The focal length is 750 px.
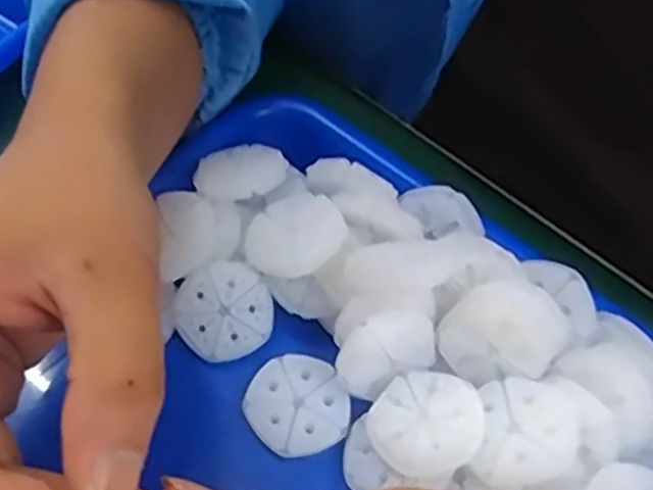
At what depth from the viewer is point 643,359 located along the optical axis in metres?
0.265

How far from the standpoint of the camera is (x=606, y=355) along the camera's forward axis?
10.64 inches

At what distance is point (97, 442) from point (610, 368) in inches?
7.05

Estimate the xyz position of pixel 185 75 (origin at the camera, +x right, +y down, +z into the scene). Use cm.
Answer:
(-5.7, -6.8, 30.2)

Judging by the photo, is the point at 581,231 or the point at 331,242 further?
the point at 581,231

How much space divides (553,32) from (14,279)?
9.75 inches

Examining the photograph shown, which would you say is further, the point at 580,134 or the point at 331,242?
the point at 580,134

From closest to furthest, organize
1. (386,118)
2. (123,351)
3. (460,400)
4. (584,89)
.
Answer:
(123,351) → (460,400) → (584,89) → (386,118)

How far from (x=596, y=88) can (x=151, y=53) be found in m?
0.188

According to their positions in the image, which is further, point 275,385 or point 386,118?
point 386,118

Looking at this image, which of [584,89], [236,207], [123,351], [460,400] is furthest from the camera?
[584,89]

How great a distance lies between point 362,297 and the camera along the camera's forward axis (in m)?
0.277

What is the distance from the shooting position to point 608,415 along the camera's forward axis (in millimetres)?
261

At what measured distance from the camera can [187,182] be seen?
1.026ft

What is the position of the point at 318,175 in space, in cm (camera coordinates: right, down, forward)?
(-0.4, -2.8, 31.1)

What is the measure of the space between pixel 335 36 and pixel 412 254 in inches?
5.36

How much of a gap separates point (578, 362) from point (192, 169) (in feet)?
0.543

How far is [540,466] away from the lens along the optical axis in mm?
247

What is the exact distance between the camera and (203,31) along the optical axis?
0.312 metres

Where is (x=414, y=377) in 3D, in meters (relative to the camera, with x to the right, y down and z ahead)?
(0.030, 0.047, 0.271)

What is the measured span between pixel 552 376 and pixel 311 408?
0.084 m

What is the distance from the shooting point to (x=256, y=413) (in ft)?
0.901

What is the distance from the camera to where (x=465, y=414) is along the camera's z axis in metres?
0.257
